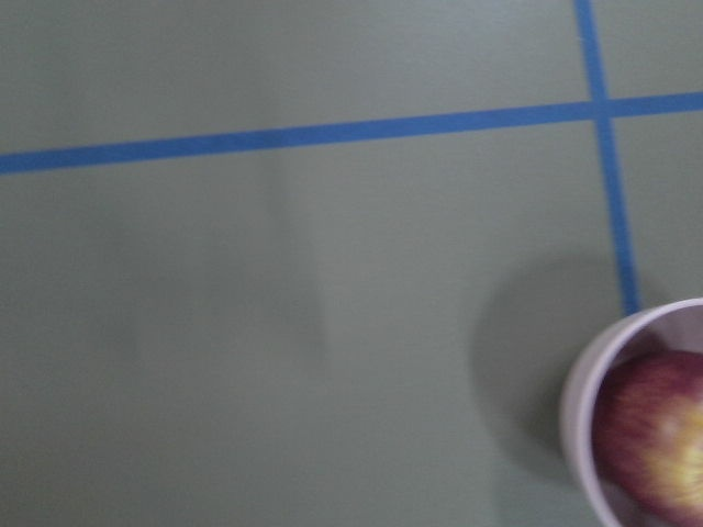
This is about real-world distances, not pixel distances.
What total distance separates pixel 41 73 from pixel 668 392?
13.73 inches

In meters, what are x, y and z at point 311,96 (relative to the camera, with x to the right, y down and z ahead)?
(-0.021, -0.091, 0.273)

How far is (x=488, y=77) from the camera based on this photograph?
27.6cm

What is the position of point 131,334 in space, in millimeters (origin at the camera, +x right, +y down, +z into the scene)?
(-114, 36, 264)

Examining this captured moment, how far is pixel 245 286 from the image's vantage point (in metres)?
0.27

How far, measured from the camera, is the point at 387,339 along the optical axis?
0.882 ft

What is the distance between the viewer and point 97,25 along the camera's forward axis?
10.66 inches

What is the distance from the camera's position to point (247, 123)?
27.0cm

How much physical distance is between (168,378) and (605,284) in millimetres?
237

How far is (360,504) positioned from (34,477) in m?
0.17

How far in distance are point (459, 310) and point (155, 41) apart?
0.710ft

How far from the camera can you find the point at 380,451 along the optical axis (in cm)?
26.7

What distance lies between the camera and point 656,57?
28.2 centimetres

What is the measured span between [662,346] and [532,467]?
0.09 metres

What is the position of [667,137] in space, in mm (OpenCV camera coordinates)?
(173, -70, 279)

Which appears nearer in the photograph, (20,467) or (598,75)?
(20,467)

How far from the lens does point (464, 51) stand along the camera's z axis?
27.8cm

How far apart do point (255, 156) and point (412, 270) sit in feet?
0.34

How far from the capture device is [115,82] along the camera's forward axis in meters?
0.27
